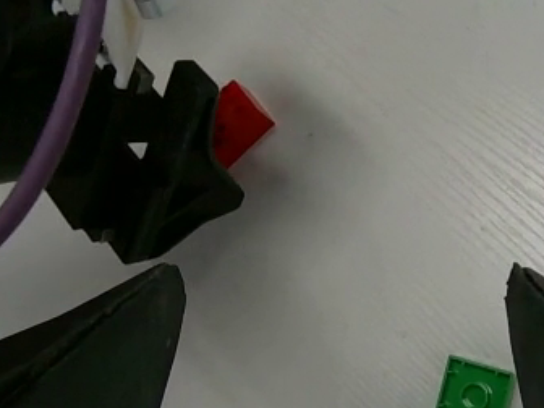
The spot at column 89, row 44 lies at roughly 21.0 cm from the camera.
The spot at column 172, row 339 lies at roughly 14.5 cm from the camera.
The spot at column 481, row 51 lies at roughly 33.6 cm from the camera.
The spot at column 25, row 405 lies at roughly 8.7 cm from the camera.
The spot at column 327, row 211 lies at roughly 35.8 cm from the camera.
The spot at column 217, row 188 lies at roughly 34.2 cm from the camera.
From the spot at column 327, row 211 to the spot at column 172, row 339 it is 22.1 cm.
